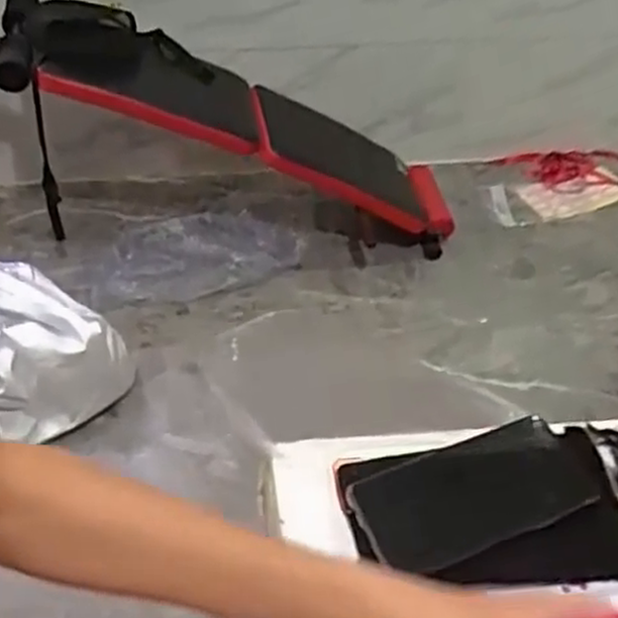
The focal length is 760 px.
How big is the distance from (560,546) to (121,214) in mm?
1588

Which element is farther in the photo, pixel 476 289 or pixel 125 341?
pixel 476 289

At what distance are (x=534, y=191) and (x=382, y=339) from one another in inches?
25.19

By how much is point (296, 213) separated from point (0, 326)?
85.5cm

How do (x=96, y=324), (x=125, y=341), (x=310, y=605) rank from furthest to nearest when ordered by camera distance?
1. (x=125, y=341)
2. (x=96, y=324)
3. (x=310, y=605)

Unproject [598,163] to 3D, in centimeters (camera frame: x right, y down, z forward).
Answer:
(75.7, -38.8, 212.7)

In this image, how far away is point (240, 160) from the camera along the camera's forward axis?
2003 mm

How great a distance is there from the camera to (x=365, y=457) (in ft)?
1.965

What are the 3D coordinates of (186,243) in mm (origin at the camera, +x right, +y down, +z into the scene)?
(-300, -159, 1829)

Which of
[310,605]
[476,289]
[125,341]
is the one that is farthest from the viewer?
[476,289]

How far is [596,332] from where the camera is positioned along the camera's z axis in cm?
180.3

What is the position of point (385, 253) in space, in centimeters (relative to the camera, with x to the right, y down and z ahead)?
(18.3, -13.7, 192.5)

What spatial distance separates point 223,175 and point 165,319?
52.6 centimetres

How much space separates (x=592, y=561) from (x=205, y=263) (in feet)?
4.499

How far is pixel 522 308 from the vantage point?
1.889 metres

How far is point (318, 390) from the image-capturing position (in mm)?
1769

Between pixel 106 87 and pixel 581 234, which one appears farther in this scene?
pixel 581 234

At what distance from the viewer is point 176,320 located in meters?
1.712

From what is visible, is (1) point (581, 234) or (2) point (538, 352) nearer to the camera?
(2) point (538, 352)

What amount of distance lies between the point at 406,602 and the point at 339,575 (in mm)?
35

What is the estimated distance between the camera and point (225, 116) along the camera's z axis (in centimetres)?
161.0

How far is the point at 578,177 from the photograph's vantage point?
210.6 cm

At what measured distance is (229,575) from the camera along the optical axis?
1.308ft
